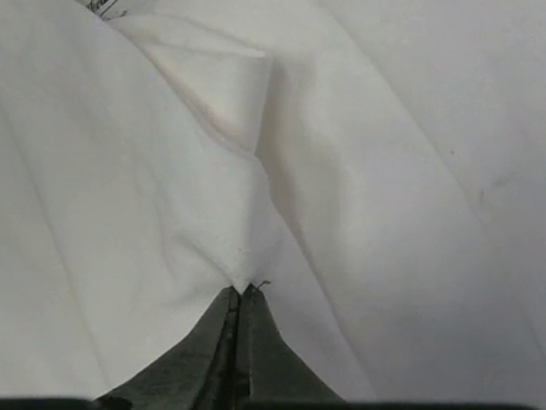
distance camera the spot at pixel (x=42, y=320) 19.8 centimeters
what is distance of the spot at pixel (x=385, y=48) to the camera 14.8 centimeters
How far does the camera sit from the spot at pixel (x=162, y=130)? 15.4 centimeters
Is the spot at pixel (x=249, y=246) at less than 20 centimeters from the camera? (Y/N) Y
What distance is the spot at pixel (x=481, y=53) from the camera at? 14.2 centimeters
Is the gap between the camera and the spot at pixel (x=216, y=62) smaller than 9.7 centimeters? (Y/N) N
